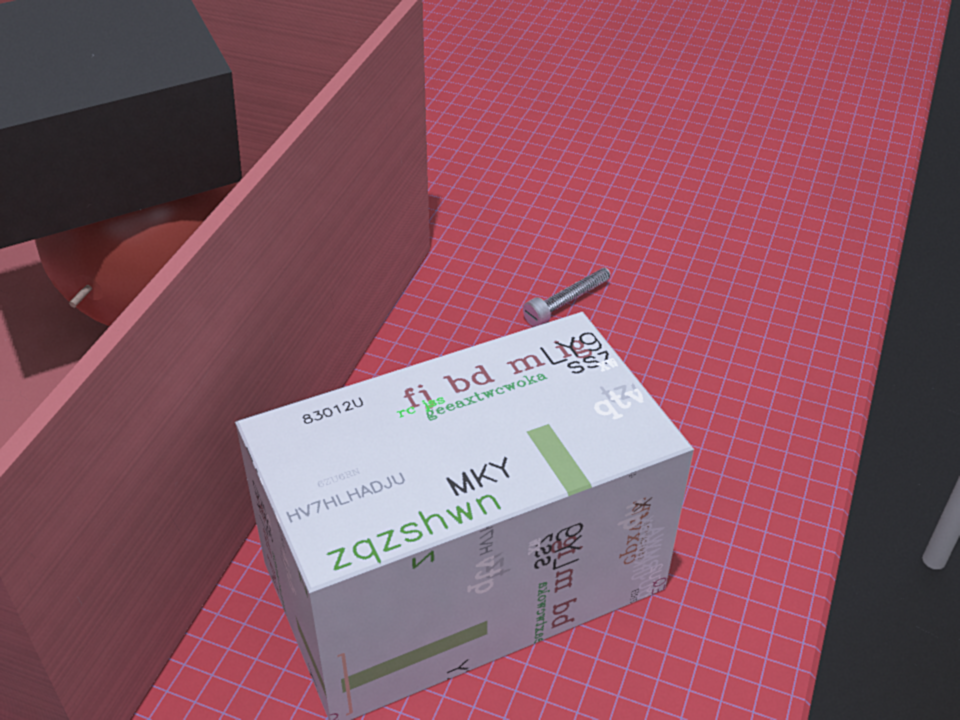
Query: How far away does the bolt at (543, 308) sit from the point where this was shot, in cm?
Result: approx. 46.4 cm
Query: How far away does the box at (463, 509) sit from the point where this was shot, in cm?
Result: approx. 31.1 cm
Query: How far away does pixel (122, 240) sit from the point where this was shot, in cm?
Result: approx. 40.4 cm
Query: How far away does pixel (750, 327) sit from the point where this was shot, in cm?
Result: approx. 47.2 cm
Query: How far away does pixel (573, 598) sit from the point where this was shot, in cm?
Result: approx. 35.4 cm
